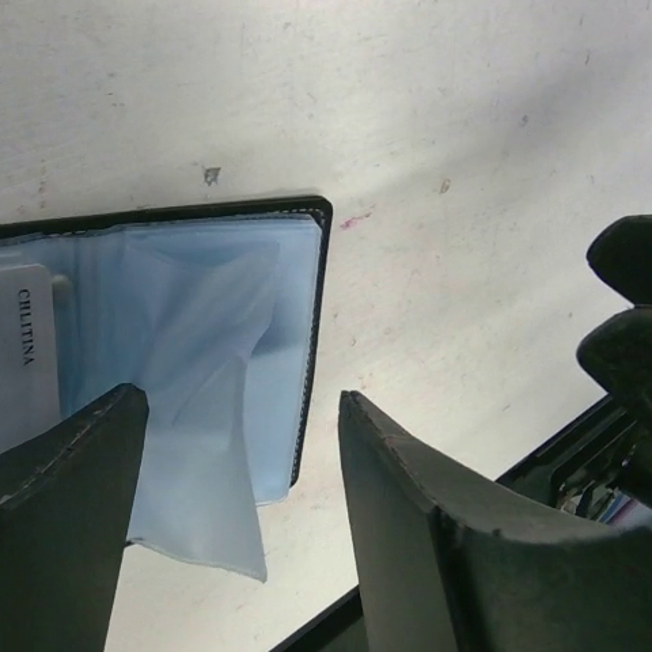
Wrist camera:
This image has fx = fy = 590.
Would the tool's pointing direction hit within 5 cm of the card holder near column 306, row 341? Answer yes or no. Yes
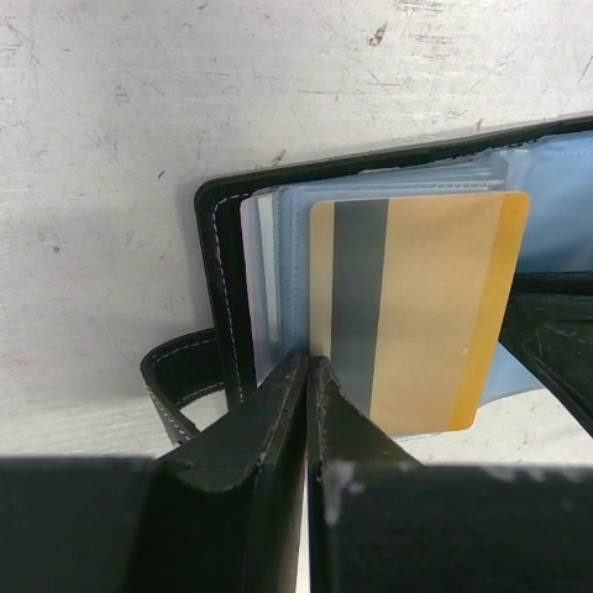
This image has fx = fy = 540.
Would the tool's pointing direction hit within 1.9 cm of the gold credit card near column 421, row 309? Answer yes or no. No
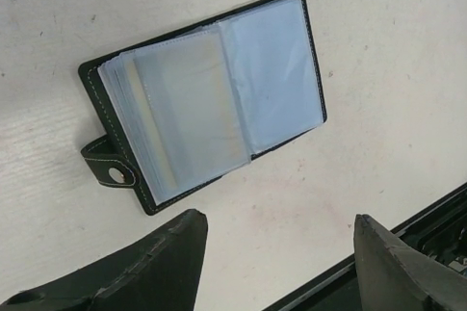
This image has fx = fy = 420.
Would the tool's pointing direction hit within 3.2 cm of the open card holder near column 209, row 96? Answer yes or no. No
